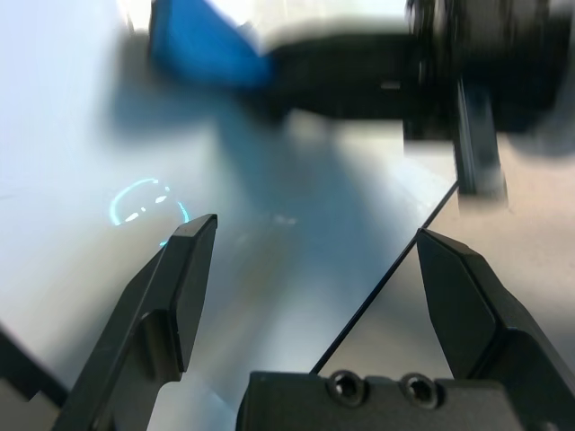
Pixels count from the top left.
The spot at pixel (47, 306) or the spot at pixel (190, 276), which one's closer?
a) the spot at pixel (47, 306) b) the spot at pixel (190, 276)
b) the spot at pixel (190, 276)
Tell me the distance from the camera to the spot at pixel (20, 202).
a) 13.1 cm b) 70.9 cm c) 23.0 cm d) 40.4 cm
a) 13.1 cm
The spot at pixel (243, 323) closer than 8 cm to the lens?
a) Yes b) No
b) No
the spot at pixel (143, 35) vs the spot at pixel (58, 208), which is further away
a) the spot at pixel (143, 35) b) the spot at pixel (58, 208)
a) the spot at pixel (143, 35)
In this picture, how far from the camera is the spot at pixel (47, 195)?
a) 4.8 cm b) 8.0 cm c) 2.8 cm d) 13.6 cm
d) 13.6 cm
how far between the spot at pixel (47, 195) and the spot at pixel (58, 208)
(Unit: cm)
0.7 cm
